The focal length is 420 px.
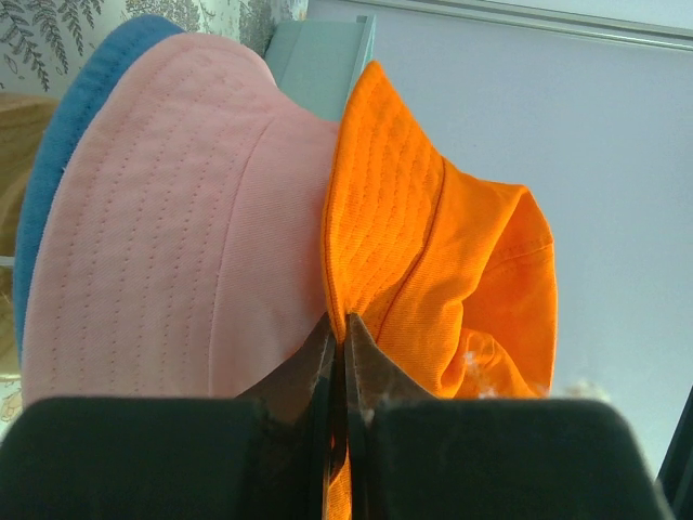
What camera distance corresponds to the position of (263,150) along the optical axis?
15.2 cm

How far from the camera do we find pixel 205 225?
0.455 ft

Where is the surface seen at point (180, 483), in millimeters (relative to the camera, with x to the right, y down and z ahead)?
(-12, 16, 30)

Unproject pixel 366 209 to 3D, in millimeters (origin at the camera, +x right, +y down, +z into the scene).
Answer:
(6, -21, 159)

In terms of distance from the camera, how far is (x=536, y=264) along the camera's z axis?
0.741 feet

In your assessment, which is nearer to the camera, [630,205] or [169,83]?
[169,83]

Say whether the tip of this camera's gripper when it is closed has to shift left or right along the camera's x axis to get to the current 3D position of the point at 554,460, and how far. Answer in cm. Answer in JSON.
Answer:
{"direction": "right", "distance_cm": 1.9}

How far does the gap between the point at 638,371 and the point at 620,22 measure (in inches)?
28.26

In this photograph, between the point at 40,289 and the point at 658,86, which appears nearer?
the point at 40,289

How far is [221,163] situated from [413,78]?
81.8cm

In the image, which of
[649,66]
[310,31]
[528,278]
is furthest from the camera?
[649,66]

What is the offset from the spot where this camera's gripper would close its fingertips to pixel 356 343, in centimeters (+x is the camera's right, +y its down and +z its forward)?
(0.6, 0.2, -3.8)

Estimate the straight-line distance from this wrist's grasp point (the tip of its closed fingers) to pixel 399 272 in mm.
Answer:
37

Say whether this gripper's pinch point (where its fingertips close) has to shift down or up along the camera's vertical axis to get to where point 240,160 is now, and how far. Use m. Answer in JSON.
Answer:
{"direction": "up", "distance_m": 0.055}

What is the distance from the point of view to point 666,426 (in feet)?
3.071

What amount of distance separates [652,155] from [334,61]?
2.281 ft

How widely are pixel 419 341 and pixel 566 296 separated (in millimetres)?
864

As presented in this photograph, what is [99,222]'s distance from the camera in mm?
128

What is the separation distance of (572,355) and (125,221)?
1.002 metres

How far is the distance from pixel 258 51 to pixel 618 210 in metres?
0.767

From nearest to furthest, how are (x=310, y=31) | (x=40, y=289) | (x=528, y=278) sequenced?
(x=40, y=289), (x=528, y=278), (x=310, y=31)

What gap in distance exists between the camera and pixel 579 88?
83.6cm

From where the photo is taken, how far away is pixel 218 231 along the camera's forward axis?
139 millimetres

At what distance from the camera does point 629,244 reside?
2.876 feet

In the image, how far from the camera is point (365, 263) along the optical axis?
0.158 meters

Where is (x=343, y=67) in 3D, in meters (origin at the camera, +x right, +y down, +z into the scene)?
(-0.008, -0.262, 0.554)

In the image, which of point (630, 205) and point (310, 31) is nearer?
point (310, 31)
